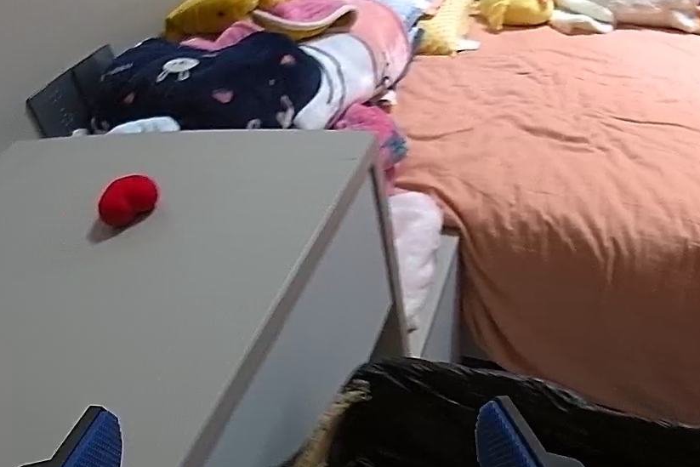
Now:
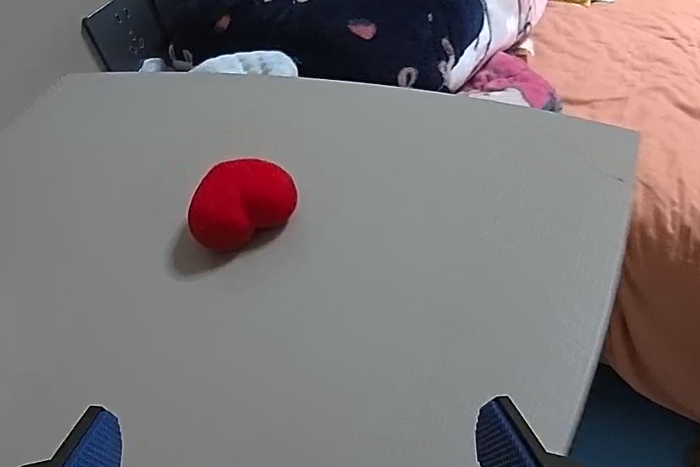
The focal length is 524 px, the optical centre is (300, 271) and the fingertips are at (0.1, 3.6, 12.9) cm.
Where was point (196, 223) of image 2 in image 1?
[101, 211]
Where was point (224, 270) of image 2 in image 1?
[119, 237]
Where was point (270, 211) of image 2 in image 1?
[143, 201]
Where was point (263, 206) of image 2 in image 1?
[138, 198]
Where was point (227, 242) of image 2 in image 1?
[119, 220]
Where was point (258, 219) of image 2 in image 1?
[136, 206]
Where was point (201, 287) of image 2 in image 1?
[104, 247]
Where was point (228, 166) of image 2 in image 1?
[120, 180]
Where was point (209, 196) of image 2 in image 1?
[107, 196]
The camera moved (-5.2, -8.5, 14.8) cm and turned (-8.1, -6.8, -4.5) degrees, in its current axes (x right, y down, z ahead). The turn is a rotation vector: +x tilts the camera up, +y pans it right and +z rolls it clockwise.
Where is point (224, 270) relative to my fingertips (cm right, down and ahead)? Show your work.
In image 1: (119, 237)
Lens distortion: small
Without the rotation = (119, 237) rotated by (8.1, 6.8, 4.5) degrees = (189, 152)
Shift in y = 152 - 270 = -118 px
Pixels from centre = 152 - 271 = -119 px
Depth = (focal length · move down - pixels from centre · move ahead) / shift = (524 · (-8.5) - (-119) · 14.8) / (-118) = (-4454 - (-1761.2)) / (-118) = -2692.8 / (-118) = 22.8 cm
Right of the camera = (x - centre x) · depth / focal length = (224 - 300) · 22.8 / 524 = -3.3 cm
Down from the camera = (y - centre y) · depth / focal length = (270 - 271) · 22.8 / 524 = 0.0 cm
From the fingertips = (right, down, depth) - fingertips = (-3.3, 0.0, 22.8) - (0.1, 3.6, 12.9) = (-3.4, -3.6, 9.9) cm
Between the fingers? no
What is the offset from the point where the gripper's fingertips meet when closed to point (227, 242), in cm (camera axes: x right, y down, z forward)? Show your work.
In image 1: (119, 220)
Lens distortion: small
Without the rotation = (119, 220) rotated by (8.1, 6.8, 4.5) degrees = (190, 135)
Shift in y = 135 - 242 = -107 px
Pixels from centre = 135 - 271 = -136 px
Depth = (focal length · move down - pixels from centre · move ahead) / shift = (524 · (-8.5) - (-136) · 14.8) / (-107) = (-4454 - (-2012.8)) / (-107) = -2441.2 / (-107) = 22.8 cm
Right of the camera = (x - centre x) · depth / focal length = (227 - 300) · 22.8 / 524 = -3.2 cm
Down from the camera = (y - centre y) · depth / focal length = (242 - 271) · 22.8 / 524 = -1.3 cm
From the fingertips = (right, down, depth) - fingertips = (-3.2, -1.3, 22.8) - (0.1, 3.6, 12.9) = (-3.3, -4.9, 9.9) cm
Between the fingers? no
